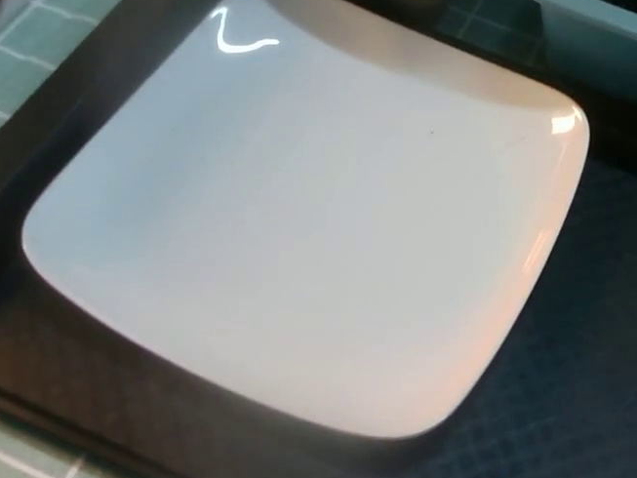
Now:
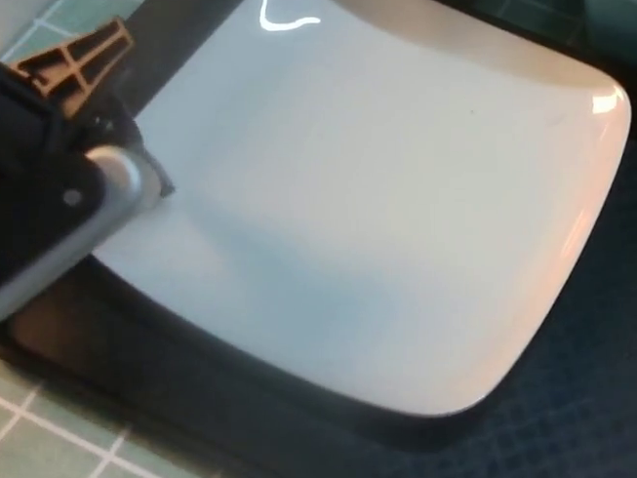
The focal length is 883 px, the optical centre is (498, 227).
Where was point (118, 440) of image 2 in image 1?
[72, 470]
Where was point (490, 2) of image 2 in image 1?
[450, 23]
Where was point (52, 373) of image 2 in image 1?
[3, 402]
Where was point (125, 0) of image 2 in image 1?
[80, 22]
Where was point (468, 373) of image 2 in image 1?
[428, 394]
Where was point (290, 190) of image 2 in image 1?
[248, 213]
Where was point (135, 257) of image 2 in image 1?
[83, 277]
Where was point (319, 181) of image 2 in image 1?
[278, 204]
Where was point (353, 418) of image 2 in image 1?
[313, 443]
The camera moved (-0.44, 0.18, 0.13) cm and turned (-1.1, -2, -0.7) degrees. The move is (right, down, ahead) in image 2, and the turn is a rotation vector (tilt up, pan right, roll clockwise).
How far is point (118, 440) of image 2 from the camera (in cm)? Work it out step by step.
Match in image 1: (72, 470)
Lens distortion: small
Without the rotation = (72, 470) rotated by (1.1, 2, 0.7) degrees = (109, 443)
Parallax in x = 109 - 118 = -9 px, too small to triangulate
Estimated depth ≈ 40.3 cm
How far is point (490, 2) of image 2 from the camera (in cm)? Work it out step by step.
Match in image 1: (450, 23)
Lens distortion: small
Without the rotation = (450, 23) rotated by (1.1, 2, 0.7) degrees = (483, 5)
Parallax in x = 483 - 490 = -7 px, too small to triangulate
Estimated depth ≈ 56.6 cm
